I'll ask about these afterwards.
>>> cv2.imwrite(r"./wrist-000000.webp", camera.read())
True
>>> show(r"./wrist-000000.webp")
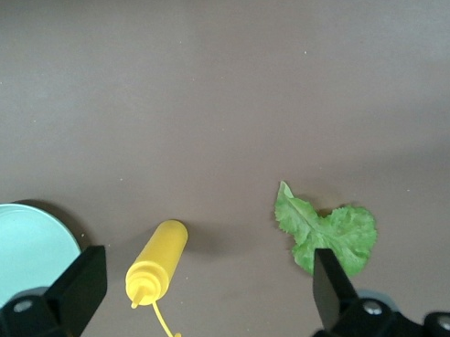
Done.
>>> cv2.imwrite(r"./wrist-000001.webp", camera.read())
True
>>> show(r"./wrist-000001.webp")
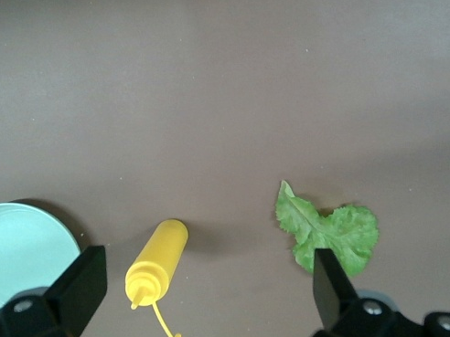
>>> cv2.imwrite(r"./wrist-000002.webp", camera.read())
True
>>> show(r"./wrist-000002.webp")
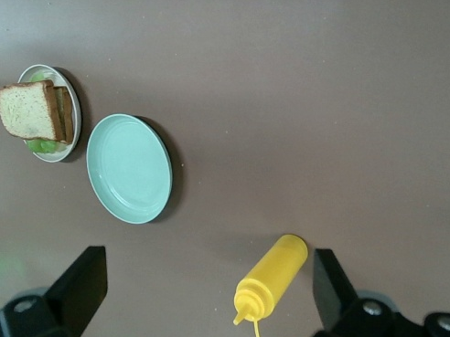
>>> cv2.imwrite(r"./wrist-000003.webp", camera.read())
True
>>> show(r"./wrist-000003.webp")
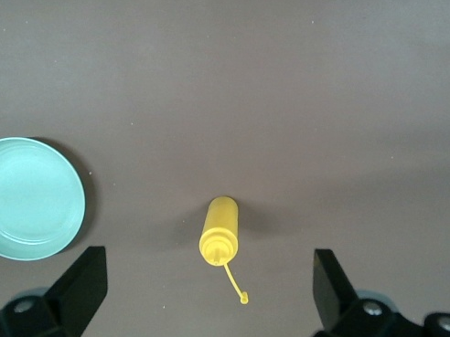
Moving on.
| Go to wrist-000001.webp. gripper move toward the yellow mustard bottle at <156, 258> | Left 77 millimeters; down 114 millimeters; forward 222 millimeters |
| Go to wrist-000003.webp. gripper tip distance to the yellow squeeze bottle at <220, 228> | 280 millimeters |
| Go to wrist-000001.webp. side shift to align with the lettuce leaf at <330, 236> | Right 149 millimeters |
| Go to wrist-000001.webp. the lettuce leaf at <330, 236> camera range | 504 millimeters |
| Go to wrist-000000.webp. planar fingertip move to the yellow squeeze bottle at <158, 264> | Left 73 millimeters; down 118 millimeters |
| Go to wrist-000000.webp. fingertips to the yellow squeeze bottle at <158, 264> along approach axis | 216 millimeters |
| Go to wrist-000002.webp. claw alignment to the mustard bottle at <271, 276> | Right 54 millimeters; down 143 millimeters |
